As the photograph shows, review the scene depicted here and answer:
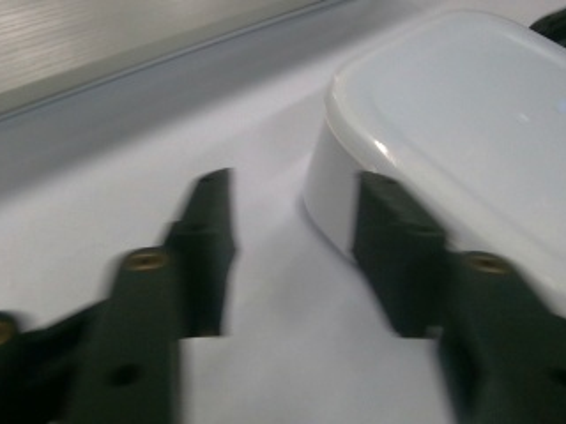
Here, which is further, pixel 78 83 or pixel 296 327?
pixel 78 83

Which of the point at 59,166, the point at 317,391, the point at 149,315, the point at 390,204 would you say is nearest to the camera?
the point at 149,315

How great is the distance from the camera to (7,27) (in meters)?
0.189

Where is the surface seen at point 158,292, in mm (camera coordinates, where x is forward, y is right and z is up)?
(68, -22, -14)

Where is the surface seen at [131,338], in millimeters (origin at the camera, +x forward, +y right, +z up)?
(57, -23, -19)

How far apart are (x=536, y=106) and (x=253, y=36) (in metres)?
0.169

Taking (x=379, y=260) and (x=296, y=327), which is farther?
(x=296, y=327)

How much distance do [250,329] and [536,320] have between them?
100mm

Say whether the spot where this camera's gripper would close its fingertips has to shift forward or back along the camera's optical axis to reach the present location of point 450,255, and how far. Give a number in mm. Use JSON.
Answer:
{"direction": "back", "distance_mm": 32}

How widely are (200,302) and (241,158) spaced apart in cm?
11.6

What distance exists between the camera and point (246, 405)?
128mm

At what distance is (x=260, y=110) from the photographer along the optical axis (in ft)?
0.698

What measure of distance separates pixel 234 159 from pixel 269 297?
7.3 centimetres

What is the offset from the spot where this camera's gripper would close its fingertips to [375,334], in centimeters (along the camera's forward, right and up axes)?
(4.0, 3.1, -4.6)

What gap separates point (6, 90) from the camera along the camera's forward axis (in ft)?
0.544

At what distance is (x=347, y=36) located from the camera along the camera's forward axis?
0.273m

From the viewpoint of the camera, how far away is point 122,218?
6.26 inches

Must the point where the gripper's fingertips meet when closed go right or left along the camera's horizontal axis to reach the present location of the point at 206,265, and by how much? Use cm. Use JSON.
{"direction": "left", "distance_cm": 2.2}

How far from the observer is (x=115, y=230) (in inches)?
6.11

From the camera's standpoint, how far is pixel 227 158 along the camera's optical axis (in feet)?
0.619

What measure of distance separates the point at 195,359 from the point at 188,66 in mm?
166

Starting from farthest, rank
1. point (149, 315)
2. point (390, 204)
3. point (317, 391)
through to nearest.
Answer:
point (317, 391), point (390, 204), point (149, 315)

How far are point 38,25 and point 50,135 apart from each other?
6.7 cm

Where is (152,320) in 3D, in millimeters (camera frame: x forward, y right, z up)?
(61, -21, -18)

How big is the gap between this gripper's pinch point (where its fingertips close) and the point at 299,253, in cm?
5.6

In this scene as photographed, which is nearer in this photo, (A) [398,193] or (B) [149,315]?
(B) [149,315]

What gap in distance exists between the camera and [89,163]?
0.562ft
